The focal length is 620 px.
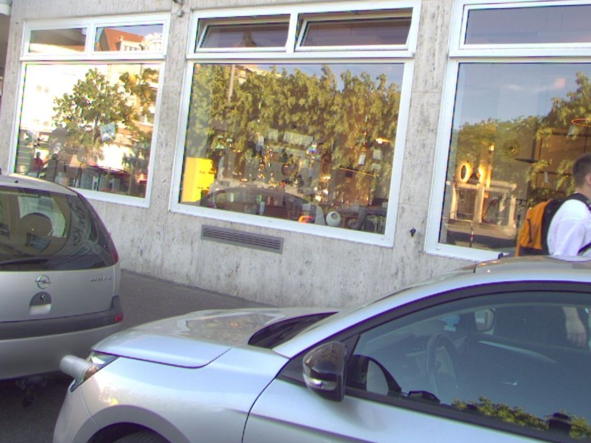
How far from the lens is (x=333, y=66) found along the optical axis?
7.25 metres

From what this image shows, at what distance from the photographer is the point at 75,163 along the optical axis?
31.9ft

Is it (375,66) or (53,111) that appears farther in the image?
(53,111)

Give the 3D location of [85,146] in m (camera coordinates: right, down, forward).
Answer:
(-3.79, -1.31, 11.32)

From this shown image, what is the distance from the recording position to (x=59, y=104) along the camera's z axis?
10.9 meters

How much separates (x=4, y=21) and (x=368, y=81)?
6.72m

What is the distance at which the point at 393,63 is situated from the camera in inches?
263

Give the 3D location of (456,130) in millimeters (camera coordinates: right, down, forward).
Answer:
(1745, -949, 6592)

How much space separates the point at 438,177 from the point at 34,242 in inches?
156

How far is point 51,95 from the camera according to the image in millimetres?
10721

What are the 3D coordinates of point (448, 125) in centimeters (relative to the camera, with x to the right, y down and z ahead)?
(158, -95, 634)

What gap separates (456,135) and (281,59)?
2286 millimetres

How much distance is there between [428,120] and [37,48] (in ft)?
23.3

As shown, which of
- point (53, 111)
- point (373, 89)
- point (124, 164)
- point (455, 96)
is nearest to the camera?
point (455, 96)

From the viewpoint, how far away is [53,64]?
383 inches

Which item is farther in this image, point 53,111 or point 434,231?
point 53,111

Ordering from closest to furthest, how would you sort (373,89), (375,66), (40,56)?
(375,66) < (40,56) < (373,89)

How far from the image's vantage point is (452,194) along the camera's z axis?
6498 mm

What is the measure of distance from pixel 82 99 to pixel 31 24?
5.22ft

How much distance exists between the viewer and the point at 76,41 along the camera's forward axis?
11.1 metres

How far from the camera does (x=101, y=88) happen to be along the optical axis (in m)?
11.6

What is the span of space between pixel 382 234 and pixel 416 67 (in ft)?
6.01

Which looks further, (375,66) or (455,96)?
(375,66)
